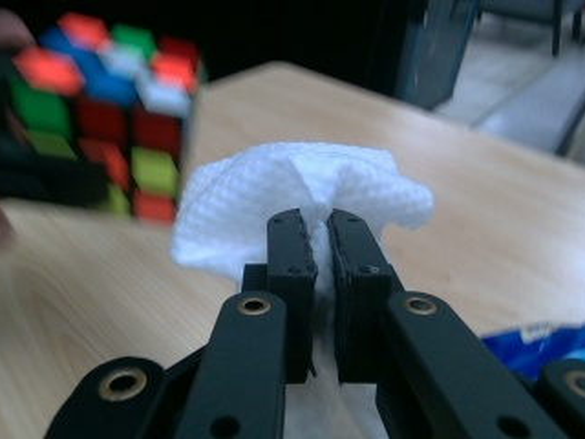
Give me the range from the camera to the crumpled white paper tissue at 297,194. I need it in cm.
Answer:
11.0 cm
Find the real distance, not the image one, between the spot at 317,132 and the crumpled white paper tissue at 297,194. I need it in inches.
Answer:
14.8 in
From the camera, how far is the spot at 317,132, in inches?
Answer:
18.6 in
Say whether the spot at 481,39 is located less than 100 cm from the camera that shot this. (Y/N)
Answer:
N
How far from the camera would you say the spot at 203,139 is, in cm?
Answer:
45.6 cm
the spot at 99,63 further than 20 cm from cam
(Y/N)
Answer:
N
